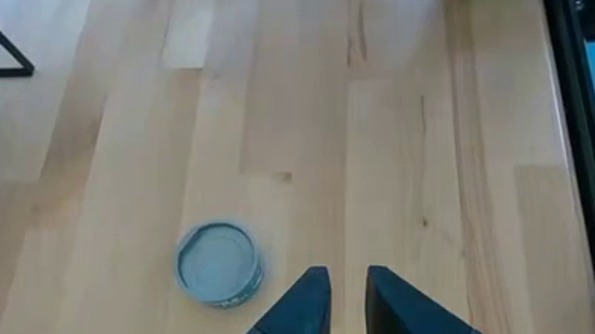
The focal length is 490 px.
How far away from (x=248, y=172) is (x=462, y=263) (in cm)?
19.5

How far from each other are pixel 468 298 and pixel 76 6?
500 mm

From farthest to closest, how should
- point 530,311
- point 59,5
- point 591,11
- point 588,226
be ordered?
point 591,11
point 59,5
point 588,226
point 530,311

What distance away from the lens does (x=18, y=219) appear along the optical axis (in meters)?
0.439

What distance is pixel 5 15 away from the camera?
0.557m

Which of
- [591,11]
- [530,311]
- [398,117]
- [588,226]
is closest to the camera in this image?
[530,311]

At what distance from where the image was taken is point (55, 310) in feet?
1.302

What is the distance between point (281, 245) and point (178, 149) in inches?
5.36

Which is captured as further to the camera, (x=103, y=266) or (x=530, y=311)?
(x=103, y=266)

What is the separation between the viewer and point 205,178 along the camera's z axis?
1.439 ft

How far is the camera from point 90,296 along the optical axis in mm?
399

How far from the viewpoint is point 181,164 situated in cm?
44.8

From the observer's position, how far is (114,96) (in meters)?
0.491

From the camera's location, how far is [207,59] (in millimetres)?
499

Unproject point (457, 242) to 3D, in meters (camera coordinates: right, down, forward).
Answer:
(0.128, 0.060, 0.389)

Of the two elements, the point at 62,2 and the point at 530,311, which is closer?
the point at 530,311

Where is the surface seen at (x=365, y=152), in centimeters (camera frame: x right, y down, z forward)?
(5.9, -1.2, 43.4)

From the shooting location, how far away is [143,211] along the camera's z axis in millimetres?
430

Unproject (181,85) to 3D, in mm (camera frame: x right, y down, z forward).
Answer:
(-114, -79, 489)

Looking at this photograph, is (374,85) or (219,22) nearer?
(374,85)

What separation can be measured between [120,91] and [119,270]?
18.4cm

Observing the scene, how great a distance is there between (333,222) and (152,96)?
8.70 inches

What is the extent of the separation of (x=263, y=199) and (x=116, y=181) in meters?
0.138
